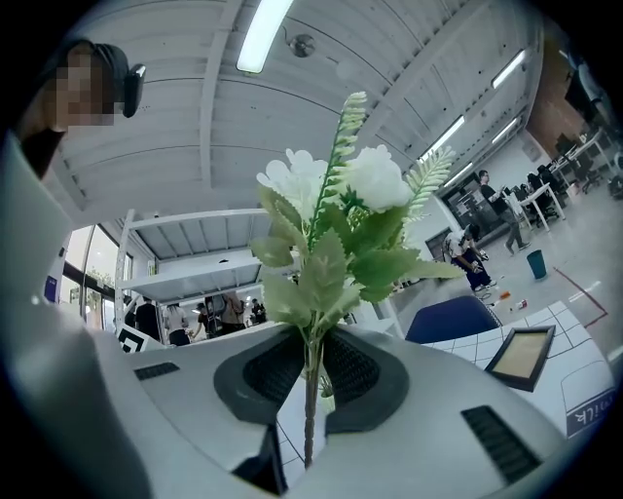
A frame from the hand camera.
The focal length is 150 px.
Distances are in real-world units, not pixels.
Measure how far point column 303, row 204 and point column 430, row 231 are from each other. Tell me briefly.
Close to 512 cm.
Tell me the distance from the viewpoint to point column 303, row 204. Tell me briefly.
Roughly 11 cm.
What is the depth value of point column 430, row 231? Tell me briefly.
Estimated at 375 cm.
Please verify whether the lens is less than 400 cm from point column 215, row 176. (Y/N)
Y
